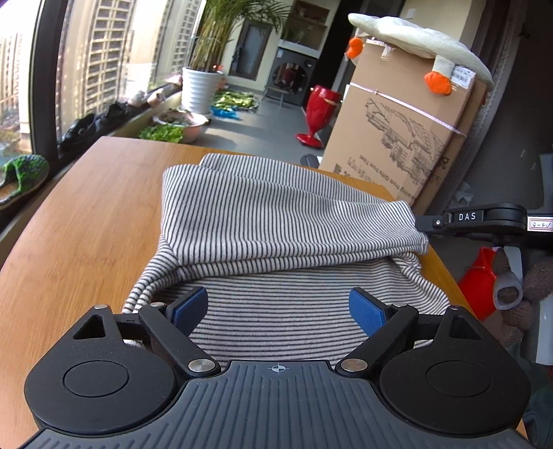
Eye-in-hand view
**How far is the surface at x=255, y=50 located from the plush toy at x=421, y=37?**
Approx. 3.32 meters.

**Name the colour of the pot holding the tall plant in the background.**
White

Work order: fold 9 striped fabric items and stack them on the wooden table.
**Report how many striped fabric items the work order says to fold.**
9 items

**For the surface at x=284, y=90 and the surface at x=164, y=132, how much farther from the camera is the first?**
Approx. 2.09 meters.

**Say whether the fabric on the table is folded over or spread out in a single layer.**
Folded over

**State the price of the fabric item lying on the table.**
Can't tell from the photo

